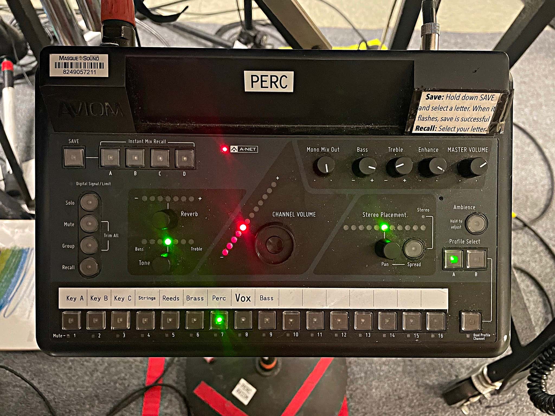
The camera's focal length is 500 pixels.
As far as I can tell, the barcode sticker is 26.7 cm from the camera.
Measured from the camera, the white channel strip label card @ x=249, y=298 is 29.2 cm away.
The white channel strip label card @ x=249, y=298 lies at a distance from the barcode sticker @ x=78, y=65 of about 16.1 cm.
The black mixer control panel @ x=270, y=214 lies at a distance from pixel x=198, y=116 of about 7.0 cm.
